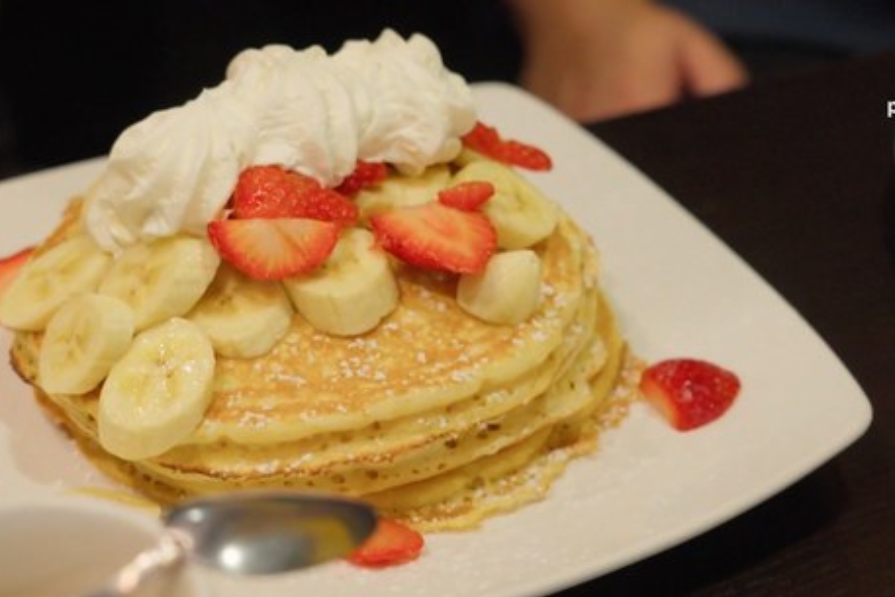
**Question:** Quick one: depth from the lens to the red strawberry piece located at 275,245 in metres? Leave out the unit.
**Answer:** 0.628

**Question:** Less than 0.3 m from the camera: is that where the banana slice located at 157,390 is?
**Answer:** No.

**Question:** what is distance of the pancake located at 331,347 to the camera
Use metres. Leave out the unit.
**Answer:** 0.637

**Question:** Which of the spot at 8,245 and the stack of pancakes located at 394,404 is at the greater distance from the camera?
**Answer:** spot at 8,245

